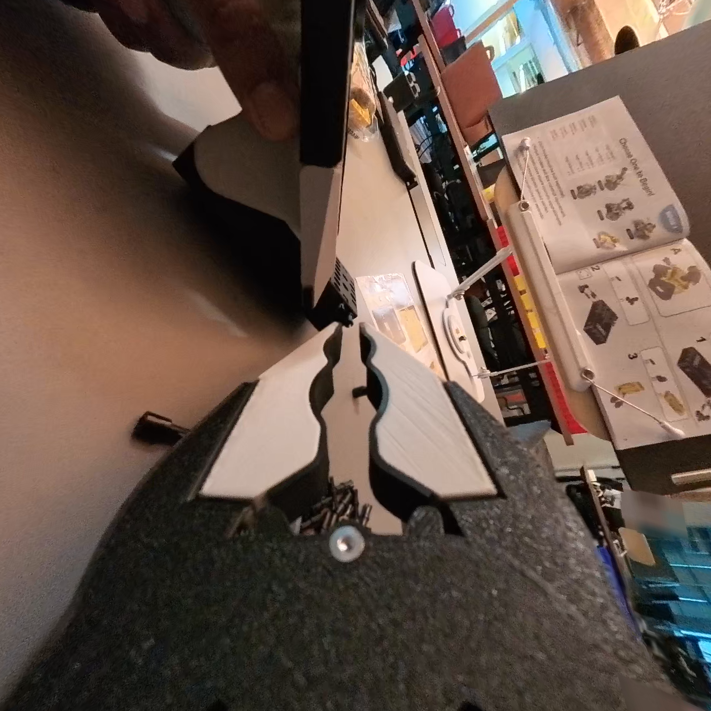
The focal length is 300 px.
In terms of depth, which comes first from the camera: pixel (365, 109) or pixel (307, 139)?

pixel (307, 139)

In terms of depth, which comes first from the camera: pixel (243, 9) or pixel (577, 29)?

pixel (243, 9)

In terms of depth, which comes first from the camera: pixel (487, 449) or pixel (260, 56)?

pixel (487, 449)

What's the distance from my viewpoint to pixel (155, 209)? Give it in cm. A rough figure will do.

13 cm

